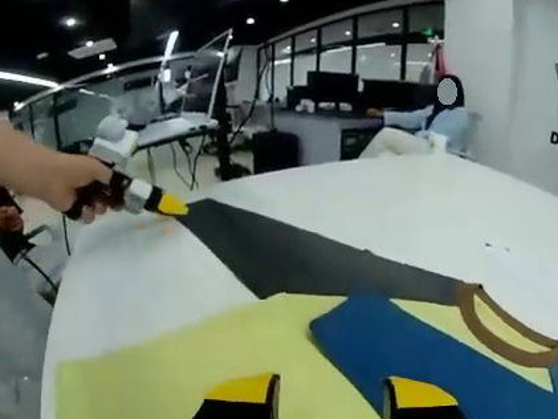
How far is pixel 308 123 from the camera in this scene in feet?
7.93

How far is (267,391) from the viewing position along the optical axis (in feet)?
0.28

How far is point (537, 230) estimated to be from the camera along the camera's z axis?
363mm

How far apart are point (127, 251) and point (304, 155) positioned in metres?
2.30

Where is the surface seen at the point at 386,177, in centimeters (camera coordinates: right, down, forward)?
(24.9, -8.1, 62.5)

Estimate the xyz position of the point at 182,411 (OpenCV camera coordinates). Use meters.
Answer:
(-0.078, 0.141, 0.156)

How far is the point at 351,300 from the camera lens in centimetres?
24.8

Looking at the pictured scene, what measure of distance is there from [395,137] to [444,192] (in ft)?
4.99

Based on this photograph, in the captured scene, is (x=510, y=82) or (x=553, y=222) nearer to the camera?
(x=553, y=222)

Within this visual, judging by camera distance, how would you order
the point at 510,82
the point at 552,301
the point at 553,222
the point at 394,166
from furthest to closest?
the point at 510,82, the point at 394,166, the point at 553,222, the point at 552,301

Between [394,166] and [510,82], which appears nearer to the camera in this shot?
[394,166]

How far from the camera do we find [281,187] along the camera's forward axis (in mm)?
571

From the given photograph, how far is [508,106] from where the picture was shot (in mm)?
1615

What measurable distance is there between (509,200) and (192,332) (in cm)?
69.1

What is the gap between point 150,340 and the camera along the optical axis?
223mm

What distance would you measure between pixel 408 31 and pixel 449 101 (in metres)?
2.03

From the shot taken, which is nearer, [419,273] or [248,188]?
[419,273]

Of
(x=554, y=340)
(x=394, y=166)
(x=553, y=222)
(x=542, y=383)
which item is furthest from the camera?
(x=394, y=166)

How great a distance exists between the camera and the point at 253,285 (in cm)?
28.9

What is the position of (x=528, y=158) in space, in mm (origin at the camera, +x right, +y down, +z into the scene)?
(2081, -544, 1681)

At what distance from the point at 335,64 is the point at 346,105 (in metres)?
2.25

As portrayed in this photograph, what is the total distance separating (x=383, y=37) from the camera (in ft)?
11.08

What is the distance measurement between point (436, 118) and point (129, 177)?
2145 millimetres
